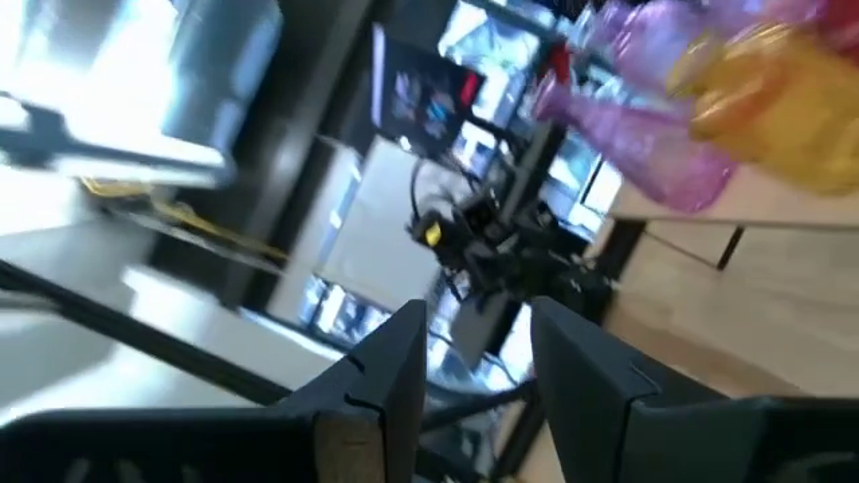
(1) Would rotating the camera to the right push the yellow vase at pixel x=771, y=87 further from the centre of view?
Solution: No.
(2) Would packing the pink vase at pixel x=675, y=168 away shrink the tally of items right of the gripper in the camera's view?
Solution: Yes.
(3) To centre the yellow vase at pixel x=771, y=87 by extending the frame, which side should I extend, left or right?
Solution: Right.
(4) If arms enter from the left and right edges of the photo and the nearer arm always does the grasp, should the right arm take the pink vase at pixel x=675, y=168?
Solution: Yes.
